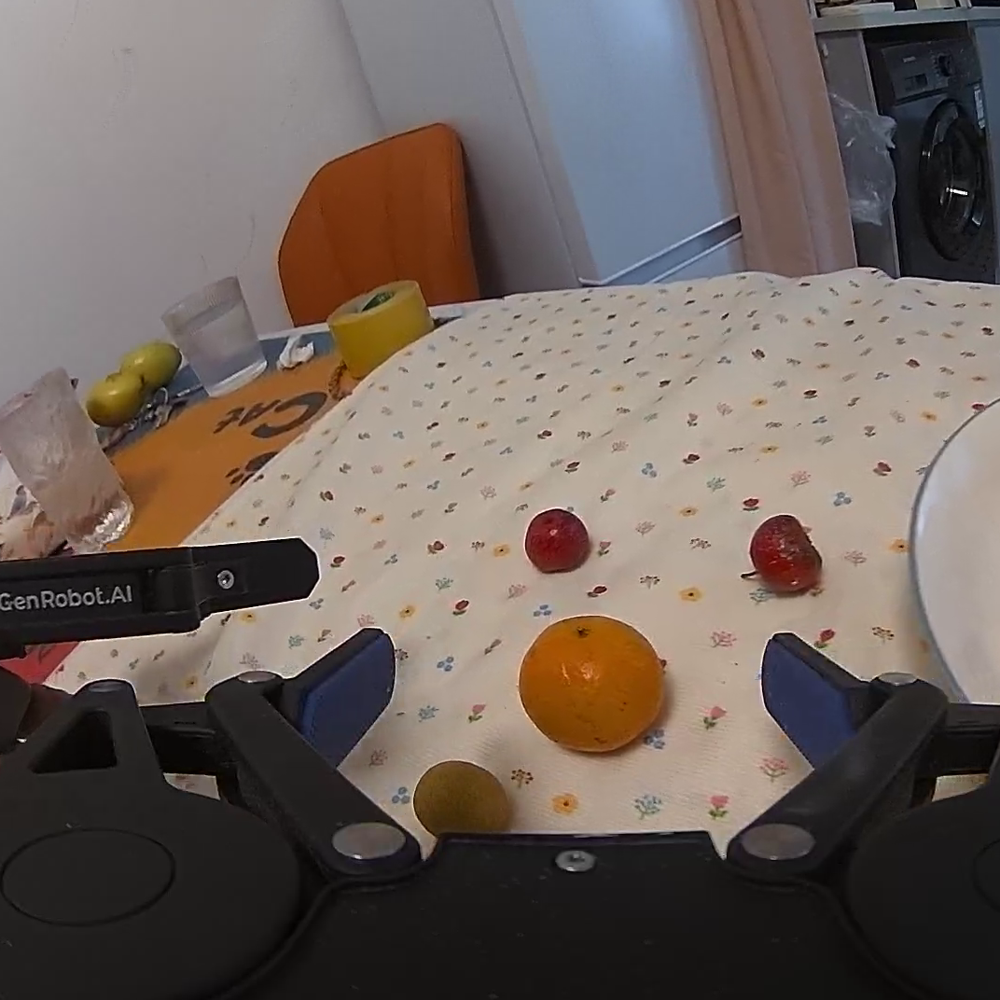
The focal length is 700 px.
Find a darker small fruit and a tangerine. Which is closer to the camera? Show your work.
Darker small fruit: at (785, 559), depth: about 22.6 cm
Tangerine: at (589, 676), depth: about 19.3 cm
Comparison: 19.3 < 22.6
Answer: tangerine
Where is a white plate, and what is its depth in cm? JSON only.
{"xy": [993, 534], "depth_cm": 20.2}
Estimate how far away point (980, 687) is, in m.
0.151
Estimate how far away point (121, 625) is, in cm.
13.9
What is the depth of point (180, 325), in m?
0.596
